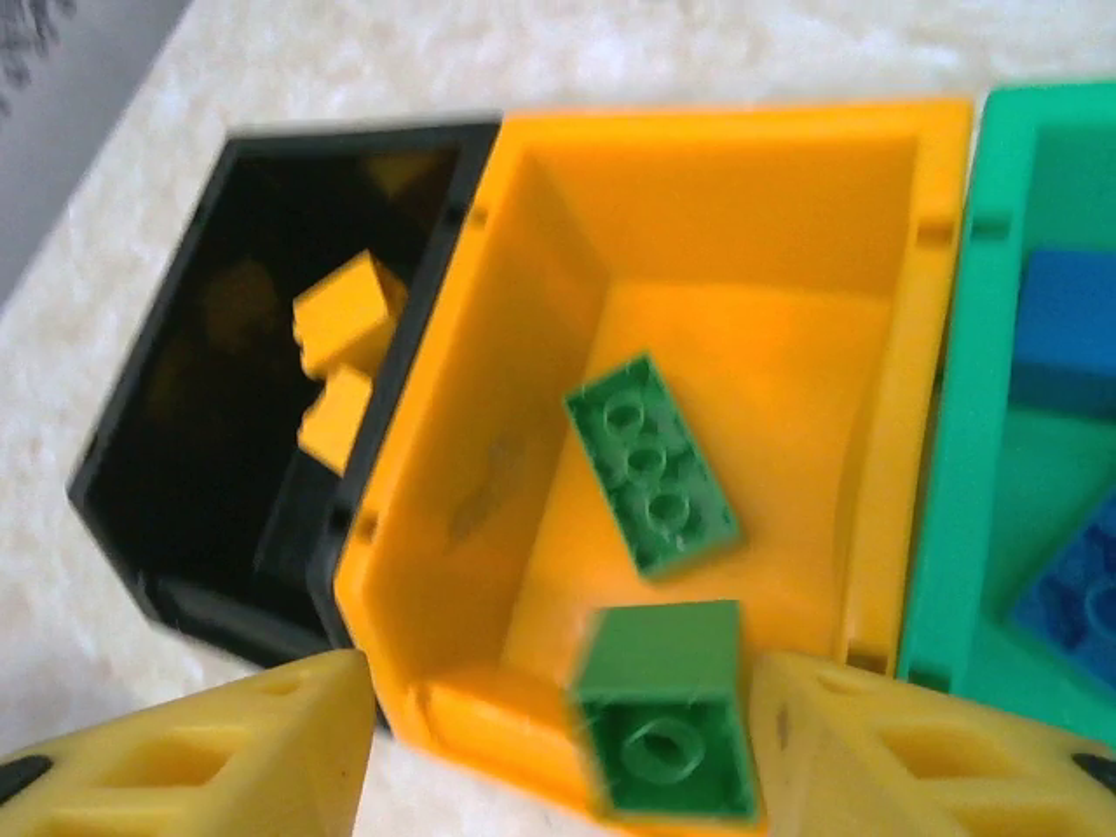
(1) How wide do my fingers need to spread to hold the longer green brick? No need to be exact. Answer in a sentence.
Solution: It's about 0.03 meters across.
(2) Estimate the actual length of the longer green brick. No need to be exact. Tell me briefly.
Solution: Maybe 0.06 meters.
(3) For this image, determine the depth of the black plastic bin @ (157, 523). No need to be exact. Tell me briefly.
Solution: 0.24 meters, roughly.
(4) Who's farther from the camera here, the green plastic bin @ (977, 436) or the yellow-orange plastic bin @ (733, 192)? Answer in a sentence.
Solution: The yellow-orange plastic bin is the farther one.
